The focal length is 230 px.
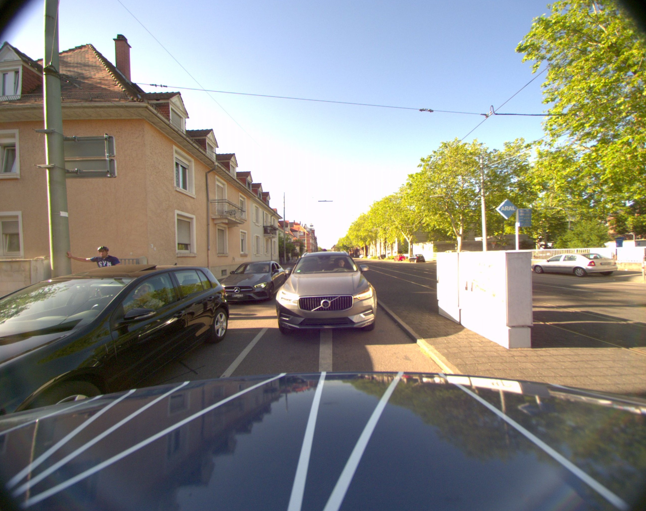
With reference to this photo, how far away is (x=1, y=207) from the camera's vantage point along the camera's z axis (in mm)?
9327

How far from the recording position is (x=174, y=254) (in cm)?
1100

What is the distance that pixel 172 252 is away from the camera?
35.6 feet

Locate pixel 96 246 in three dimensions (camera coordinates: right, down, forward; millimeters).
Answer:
(-9194, -357, 9331)

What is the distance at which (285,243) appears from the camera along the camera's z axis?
127ft

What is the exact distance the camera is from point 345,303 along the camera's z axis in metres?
3.81

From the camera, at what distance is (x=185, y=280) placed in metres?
3.73

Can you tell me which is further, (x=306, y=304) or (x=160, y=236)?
(x=160, y=236)

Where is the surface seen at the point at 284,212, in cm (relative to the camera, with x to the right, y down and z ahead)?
(-655, -721, 3881)

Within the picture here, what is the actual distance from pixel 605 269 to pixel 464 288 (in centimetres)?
1632

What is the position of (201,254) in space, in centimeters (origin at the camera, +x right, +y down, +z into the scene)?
(-706, -3, 1327)

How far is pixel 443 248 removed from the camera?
43.5 meters

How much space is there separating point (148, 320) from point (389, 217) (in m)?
49.1

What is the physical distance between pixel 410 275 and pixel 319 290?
1298 cm

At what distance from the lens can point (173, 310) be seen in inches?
124

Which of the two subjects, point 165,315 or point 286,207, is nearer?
point 165,315

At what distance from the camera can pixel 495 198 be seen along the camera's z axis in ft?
83.2

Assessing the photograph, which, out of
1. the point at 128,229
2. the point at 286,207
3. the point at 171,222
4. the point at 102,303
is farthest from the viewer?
the point at 286,207

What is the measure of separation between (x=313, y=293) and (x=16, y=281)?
7.80 m

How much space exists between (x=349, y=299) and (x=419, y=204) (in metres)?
27.7

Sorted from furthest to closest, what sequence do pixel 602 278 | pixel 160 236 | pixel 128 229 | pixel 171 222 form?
pixel 602 278
pixel 171 222
pixel 160 236
pixel 128 229

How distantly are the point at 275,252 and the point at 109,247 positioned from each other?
78.5 feet

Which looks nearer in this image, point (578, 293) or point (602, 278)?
point (578, 293)
